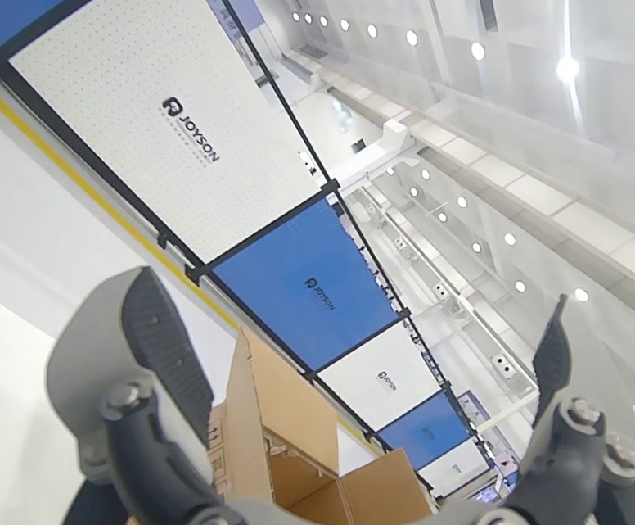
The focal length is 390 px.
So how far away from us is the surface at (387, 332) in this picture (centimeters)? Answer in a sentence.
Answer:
Measured from the camera, the surface at (387, 332) is 354.3 centimeters away.
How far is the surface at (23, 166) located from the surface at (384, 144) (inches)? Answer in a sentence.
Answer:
The surface at (23, 166) and the surface at (384, 144) are 437.3 inches apart.
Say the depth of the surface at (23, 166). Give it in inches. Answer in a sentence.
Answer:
Measured from the camera, the surface at (23, 166) is 72.4 inches away.
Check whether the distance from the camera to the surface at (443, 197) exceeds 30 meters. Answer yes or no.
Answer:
No.
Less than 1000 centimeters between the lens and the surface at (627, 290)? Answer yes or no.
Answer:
Yes.
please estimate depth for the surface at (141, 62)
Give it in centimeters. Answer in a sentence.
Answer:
The distance from the camera to the surface at (141, 62) is 214.4 centimeters.
